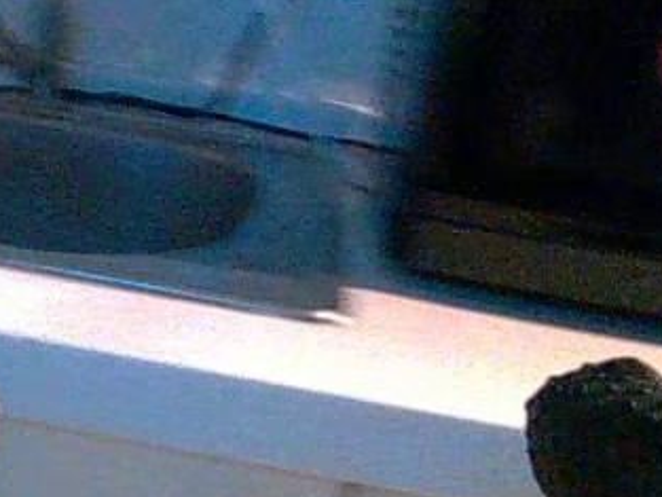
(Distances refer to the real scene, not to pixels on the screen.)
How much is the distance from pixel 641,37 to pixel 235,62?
41 centimetres
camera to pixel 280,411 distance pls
Approximately 30 centimetres.
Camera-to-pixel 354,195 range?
About 58 centimetres.
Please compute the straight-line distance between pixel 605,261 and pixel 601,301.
Just about 2 centimetres.
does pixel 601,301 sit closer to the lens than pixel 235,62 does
Yes
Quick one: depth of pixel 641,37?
I'd estimate 43 centimetres.
